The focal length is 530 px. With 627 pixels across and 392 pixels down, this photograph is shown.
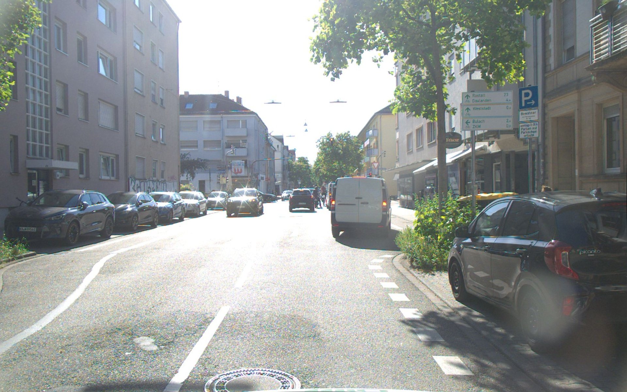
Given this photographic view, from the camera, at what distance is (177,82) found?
1809 inches

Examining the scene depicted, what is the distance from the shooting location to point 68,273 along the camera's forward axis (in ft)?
35.5

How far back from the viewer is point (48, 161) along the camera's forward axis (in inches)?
909

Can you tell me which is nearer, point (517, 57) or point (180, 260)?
point (517, 57)

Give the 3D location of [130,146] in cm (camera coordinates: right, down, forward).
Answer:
(-1201, -283, 3365)

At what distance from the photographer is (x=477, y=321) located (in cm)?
640

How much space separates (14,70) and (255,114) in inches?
2692

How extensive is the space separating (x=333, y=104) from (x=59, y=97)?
73.8 ft

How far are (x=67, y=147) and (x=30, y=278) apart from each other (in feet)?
53.3

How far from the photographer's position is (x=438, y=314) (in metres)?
6.72

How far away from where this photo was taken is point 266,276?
945cm

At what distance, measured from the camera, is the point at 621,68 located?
12.3 m

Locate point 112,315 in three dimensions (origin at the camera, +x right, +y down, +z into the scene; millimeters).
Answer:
(-2678, 1511, 6846)

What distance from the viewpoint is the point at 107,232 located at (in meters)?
18.5

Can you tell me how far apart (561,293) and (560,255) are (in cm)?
33

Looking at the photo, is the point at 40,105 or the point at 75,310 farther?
the point at 40,105

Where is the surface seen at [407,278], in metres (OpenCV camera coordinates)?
(1.61, 1.47, 9.56)

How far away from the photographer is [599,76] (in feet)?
40.5

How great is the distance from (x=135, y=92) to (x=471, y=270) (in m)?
32.1

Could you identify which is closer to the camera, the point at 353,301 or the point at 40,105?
the point at 353,301

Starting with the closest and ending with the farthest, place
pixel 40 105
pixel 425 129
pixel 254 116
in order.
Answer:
pixel 40 105
pixel 425 129
pixel 254 116

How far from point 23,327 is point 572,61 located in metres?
15.0

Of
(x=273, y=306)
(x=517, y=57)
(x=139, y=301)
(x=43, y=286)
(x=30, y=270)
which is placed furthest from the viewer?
(x=30, y=270)
